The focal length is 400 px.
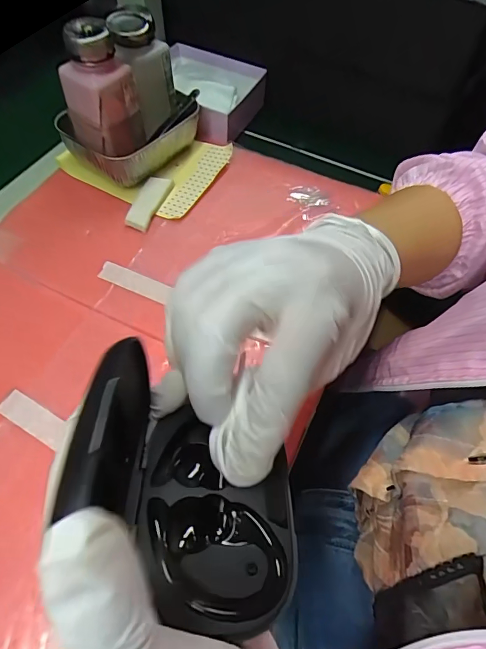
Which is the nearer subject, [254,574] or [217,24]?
[254,574]

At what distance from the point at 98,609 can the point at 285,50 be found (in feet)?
1.546

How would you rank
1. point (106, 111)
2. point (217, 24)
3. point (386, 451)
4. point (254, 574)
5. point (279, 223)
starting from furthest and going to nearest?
point (217, 24)
point (279, 223)
point (106, 111)
point (386, 451)
point (254, 574)

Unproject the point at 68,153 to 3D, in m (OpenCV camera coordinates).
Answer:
(-0.179, -0.175, 0.410)

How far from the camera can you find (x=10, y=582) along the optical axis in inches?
9.53

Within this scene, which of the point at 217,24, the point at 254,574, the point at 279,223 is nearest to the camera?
the point at 254,574

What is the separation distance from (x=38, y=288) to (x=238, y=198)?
8.35 inches

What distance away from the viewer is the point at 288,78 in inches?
17.61

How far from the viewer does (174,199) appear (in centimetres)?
41.0

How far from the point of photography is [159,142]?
1.273 ft

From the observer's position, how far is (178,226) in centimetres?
38.9

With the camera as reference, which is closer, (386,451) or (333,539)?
(386,451)

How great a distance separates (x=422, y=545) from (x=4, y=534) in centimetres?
24.6

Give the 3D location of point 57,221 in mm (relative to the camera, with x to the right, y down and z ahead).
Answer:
(-178, -99, 385)

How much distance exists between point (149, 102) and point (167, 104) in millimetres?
20

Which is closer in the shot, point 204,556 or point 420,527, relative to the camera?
point 204,556

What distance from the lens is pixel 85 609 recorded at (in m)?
0.079

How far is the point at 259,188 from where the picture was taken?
16.89 inches

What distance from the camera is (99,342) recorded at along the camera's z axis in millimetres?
325

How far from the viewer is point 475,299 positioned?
25.3 centimetres

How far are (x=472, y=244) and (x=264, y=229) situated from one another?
19.3 centimetres

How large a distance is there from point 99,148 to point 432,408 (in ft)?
1.194

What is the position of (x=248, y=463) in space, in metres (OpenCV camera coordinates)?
(0.002, 0.052, 0.150)
